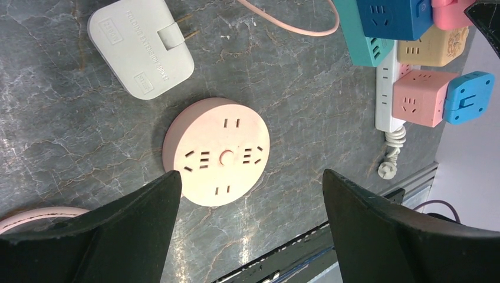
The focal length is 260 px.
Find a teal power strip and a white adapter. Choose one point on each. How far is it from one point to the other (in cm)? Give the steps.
Teal power strip: pixel (368, 49), depth: about 30.8 cm
White adapter: pixel (136, 36), depth: about 17.2 cm
Gap in the image plane: about 22.3 cm
Depth gap = 30.8 - 17.2 = 13.6 cm
Total distance = sqrt(gap in the image plane^2 + depth gap^2) = sqrt(22.3^2 + 13.6^2) = 26.1 cm
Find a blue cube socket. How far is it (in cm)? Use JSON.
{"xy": [396, 20], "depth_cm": 24.9}
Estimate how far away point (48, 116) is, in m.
0.171
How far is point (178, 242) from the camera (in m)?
0.268
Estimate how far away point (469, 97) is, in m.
0.332
